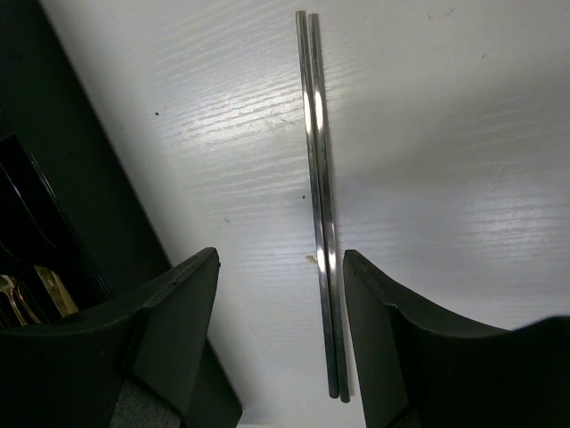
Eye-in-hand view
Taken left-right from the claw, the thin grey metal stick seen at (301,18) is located 1 centimetre to the right.
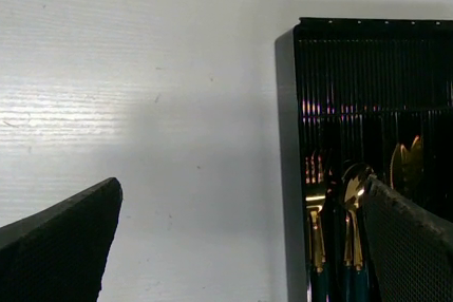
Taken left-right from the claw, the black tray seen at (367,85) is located 11 centimetres to the right.
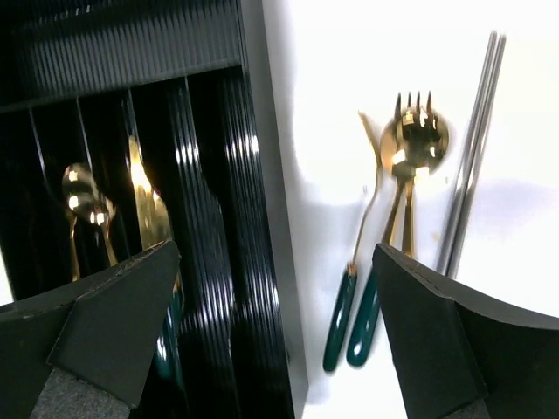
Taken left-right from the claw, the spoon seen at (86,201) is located 15 centimetres to the left.
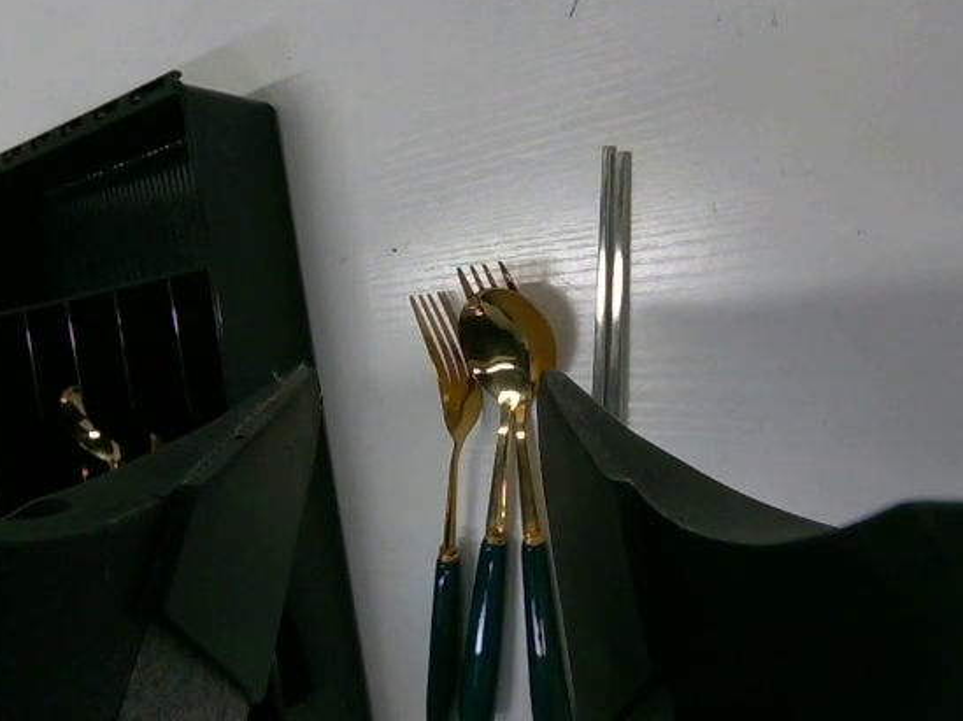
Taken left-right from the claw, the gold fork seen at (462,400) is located 1 centimetre to the right.
